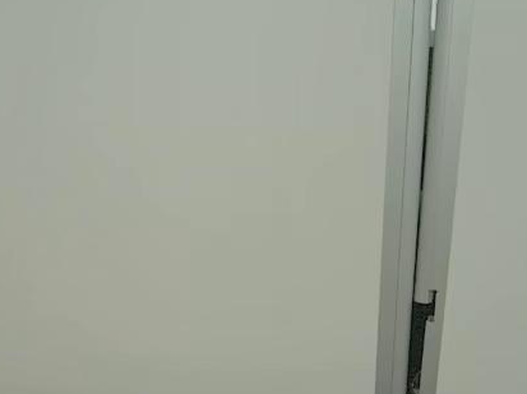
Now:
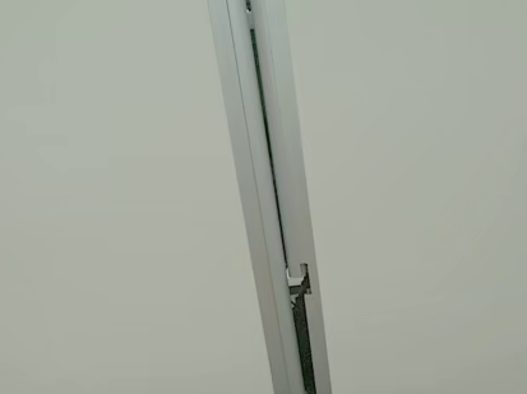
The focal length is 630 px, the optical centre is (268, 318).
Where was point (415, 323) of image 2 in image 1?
out of view
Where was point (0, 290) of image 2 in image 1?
[128, 257]
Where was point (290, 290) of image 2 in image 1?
[412, 312]
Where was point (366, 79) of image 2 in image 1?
out of view
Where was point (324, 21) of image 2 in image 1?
[508, 50]
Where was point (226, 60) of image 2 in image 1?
[398, 73]
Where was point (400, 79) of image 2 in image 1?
out of view
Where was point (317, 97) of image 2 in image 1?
[483, 125]
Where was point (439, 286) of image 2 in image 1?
out of view
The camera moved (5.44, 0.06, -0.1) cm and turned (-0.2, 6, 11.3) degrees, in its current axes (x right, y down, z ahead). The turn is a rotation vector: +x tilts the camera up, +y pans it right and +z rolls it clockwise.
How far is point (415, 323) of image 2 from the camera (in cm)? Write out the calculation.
Match in image 1: out of view, so can't triangulate
Depth by eye ≈ 67.8 cm
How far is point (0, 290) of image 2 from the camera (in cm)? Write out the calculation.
Match in image 1: (128, 257)
Lens distortion: small
With the camera's turn undone = (128, 257) rotated by (0.2, -6, -11.3) degrees = (47, 289)
Shift in x = 47 - 0 = 47 px
Pixels from centre = 47 - 268 = -221 px
Depth = (focal length × move right - pixels from centre × move ahead) / shift = (630 × 5.44 - (-221) × (-0.1)) / 47 = (3427.2 - 22.1) / 47 = 3405.1 / 47 = 72.4 cm
